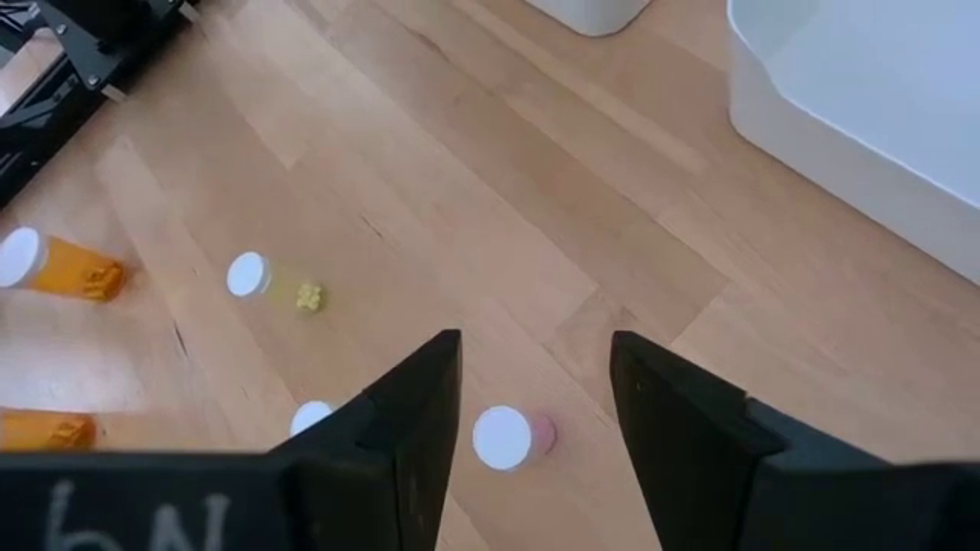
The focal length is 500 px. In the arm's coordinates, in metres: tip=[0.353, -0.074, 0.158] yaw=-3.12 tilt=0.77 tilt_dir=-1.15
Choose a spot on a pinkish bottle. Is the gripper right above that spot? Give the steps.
Pinkish bottle: at (506, 436)
Going straight down, the gripper lands at: (617, 409)
Gap right in the image ≈ -0.041 m
Gap up in the image ≈ -0.015 m
Image right, in the arm's axes = (cos(yaw), sin(yaw)) = (cos(-3.12), sin(-3.12)) = (-1.000, -0.022)
Image up, in the arm's axes = (-sin(yaw), cos(yaw)) = (0.022, -1.000)
Move = gap right * image right + gap up * image up = -0.041 * (-1.000, -0.022) + (-0.015) * (0.022, -1.000) = (0.041, 0.016) m
Target = tip + move = (0.353, -0.074) + (0.041, 0.016) = (0.394, -0.058) m
Length of the move = sqrt(0.041^2 + 0.016^2) = 0.044 m
Lined up (within 0.02 m)? 0.044 >= 0.02, so no
